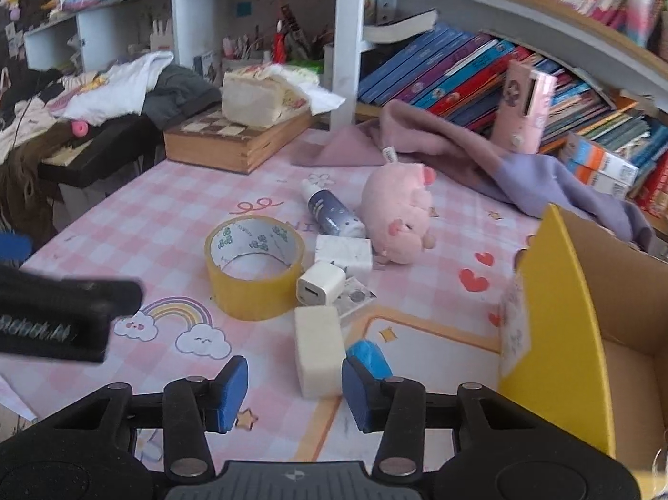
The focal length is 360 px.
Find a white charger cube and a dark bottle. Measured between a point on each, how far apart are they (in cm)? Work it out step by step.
White charger cube: pixel (321, 288), depth ~ 25.7 cm
Dark bottle: pixel (333, 213), depth ~ 34.2 cm
Offset across the image ~ 7.3 cm
Depth offset = 34.2 - 25.7 = 8.5 cm
Straight-line distance = sqrt(offset across the image**2 + depth offset**2) = sqrt(7.3**2 + 8.5**2) = 11.2 cm
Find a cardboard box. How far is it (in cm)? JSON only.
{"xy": [562, 324], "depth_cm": 16.5}
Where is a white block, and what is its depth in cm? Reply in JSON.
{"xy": [317, 353], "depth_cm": 21.7}
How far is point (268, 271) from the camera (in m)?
0.33
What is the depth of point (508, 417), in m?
0.07
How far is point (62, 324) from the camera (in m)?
0.09
